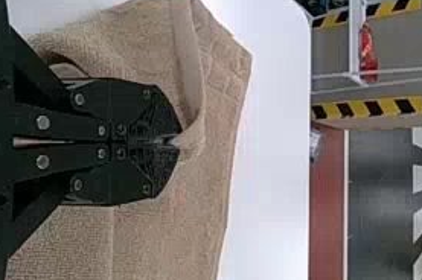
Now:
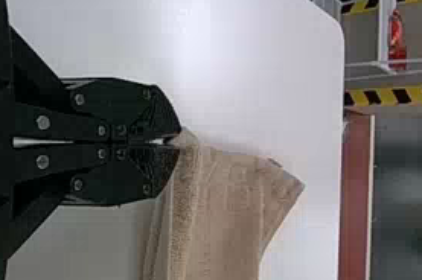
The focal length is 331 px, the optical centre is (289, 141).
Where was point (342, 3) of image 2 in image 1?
[313, 18]
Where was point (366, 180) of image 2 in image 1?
[341, 195]
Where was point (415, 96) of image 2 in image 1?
[386, 108]
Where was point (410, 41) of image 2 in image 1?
[380, 54]
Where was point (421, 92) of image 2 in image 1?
[392, 103]
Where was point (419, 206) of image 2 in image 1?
[395, 221]
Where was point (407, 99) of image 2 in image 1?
[379, 111]
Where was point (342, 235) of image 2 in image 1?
[317, 252]
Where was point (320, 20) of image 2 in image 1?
[282, 4]
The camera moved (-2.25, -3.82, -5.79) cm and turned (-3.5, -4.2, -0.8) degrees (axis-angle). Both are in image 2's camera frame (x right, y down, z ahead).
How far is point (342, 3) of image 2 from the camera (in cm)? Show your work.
In image 1: (313, 18)
Lens distortion: small
Corrected for the turn = (313, 18) rotated by (3.5, 4.2, 0.8) degrees = (340, -6)
Shift in y = -6 - 3 = -9 px, too small to triangulate
Depth ≈ 225.8 cm
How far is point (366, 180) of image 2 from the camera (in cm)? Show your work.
In image 1: (341, 195)
Lens distortion: small
Corrected for the turn = (341, 195) rotated by (3.5, 4.2, 0.8) degrees = (365, 176)
Shift in y = 176 - 180 = -4 px, too small to triangulate
Depth ≈ 300.4 cm
